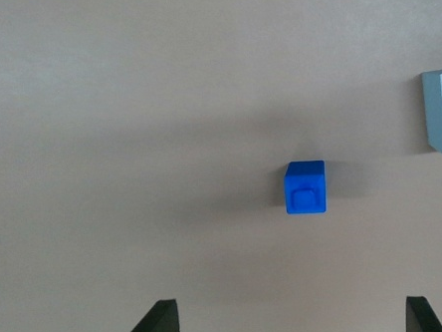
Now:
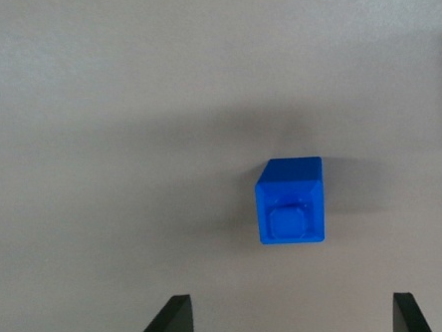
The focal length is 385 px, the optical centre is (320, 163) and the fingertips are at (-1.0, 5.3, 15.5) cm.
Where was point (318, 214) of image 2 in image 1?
[322, 195]
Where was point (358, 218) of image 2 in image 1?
[349, 200]
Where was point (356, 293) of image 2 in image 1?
[347, 252]
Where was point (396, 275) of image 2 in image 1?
[375, 240]
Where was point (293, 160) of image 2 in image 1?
[306, 162]
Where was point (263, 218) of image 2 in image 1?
[289, 197]
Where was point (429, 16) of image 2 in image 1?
[393, 72]
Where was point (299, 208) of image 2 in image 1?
[311, 191]
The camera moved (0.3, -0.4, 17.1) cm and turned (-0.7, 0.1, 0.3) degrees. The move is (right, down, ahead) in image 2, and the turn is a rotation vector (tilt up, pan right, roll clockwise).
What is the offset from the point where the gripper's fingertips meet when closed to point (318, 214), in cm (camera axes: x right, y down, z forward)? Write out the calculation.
Match in image 1: (322, 195)
Lens distortion: small
With the camera's turn undone = (322, 195) rotated by (0.7, -0.1, -0.3) degrees = (321, 190)
Shift in y = 190 − 214 = -24 px
Pixels from centre = 190 − 163 = 27 px
Depth = (focal length × move down − pixels from centre × move ahead) ÷ shift = (385 × (-0.4) − 27 × 17.1) ÷ (-24) = (-154 − 461.7) ÷ (-24) = -615.7 ÷ (-24) = 25.7 cm
Right of the camera = (x − centre x) × depth ÷ focal length = (318 − 320) × 25.7 ÷ 385 = -0.1 cm
Down from the camera = (y − centre y) × depth ÷ focal length = (214 − 163) × 25.7 ÷ 385 = 3.4 cm
From the fingertips = (right, down, depth) − fingertips = (-0.1, 3.4, 25.7) − (-1.0, 5.3, 15.5) = (0.9, -1.9, 10.2) cm
Between the fingers? no
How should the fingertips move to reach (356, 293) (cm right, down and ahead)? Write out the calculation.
Match in image 1: (347, 252)
Lens distortion: small
With the camera's turn undone = (347, 252) rotated by (0.7, -0.1, -0.3) degrees = (347, 247)
Shift in y = 247 − 293 = -46 px
Pixels from centre = 247 − 163 = 84 px
Depth = (focal length × move down − pixels from centre × move ahead) ÷ shift = (385 × (-0.4) − 84 × 17.1) ÷ (-46) = (-154 − 1436.4) ÷ (-46) = -1590.4 ÷ (-46) = 34.6 cm
Right of the camera = (x − centre x) × depth ÷ focal length = (356 − 320) × 34.6 ÷ 385 = 3.2 cm
Down from the camera = (y − centre y) × depth ÷ focal length = (293 − 163) × 34.6 ÷ 385 = 11.7 cm
From the fingertips = (right, down, depth) − fingertips = (3.2, 11.7, 34.6) − (-1.0, 5.3, 15.5) = (4.2, 6.4, 19.1) cm
Between the fingers? no
